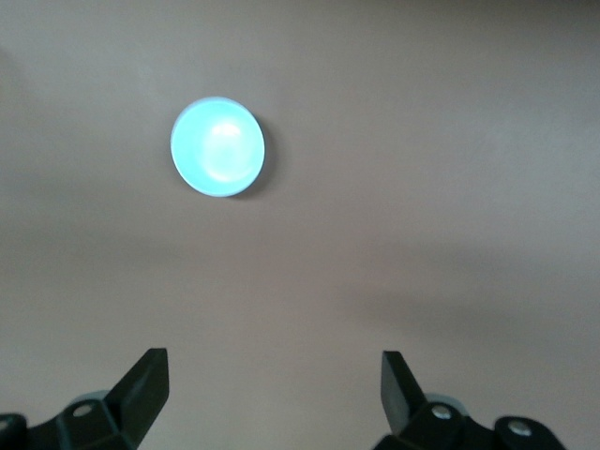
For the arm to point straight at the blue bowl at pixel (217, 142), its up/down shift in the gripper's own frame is 13.4 cm up.
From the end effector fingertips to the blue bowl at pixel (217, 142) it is 38.4 cm.
